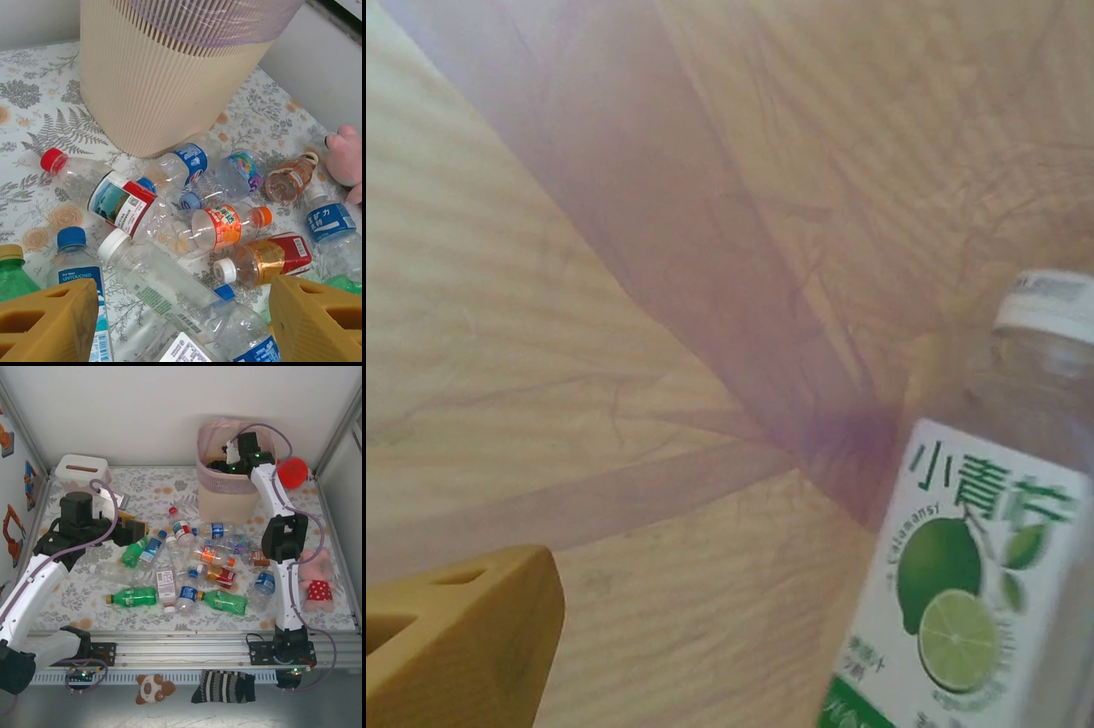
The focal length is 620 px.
Input: Tell me the horizontal and vertical moves to align the end effector with the bag at pixel <713, 209>. (in centimeters) Format: JSON Count right and down as positive.
Output: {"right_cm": -2.0, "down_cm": -4.6}
Input: In camera terms, does the TCP go up or down to point at the bin at pixel <554, 368>? Format: JSON
Output: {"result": "up"}
Input: Is the target, the bin at pixel <554, 368>, left or right of where the fingers are? Format: JSON
Output: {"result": "left"}
Input: Please estimate how far the bin at pixel <554, 368> lies ahead of the gripper tips along its pointing axis. (in centimeters) Format: JSON
Output: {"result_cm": 2.2}
